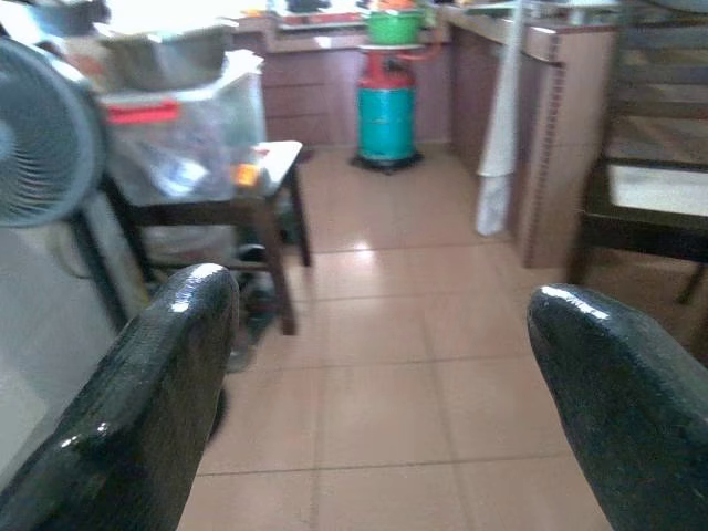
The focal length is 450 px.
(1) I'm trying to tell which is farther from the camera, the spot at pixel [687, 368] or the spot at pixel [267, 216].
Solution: the spot at pixel [267, 216]
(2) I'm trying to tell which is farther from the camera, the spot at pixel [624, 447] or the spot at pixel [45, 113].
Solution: the spot at pixel [45, 113]
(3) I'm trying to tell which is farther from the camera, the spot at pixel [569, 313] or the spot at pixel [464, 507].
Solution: the spot at pixel [464, 507]
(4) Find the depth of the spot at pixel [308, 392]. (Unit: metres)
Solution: ~1.083 metres
